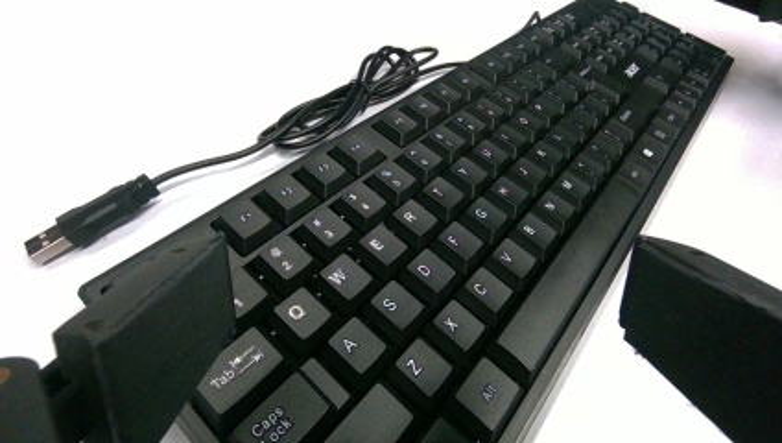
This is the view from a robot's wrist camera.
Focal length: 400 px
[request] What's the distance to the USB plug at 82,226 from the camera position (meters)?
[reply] Roughly 0.143 m.
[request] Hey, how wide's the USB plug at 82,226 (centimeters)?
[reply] It measures about 1.2 cm.
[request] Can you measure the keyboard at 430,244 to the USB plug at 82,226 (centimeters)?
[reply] Around 12.7 cm.
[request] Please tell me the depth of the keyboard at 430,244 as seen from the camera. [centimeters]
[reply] About 15.1 cm from the camera.
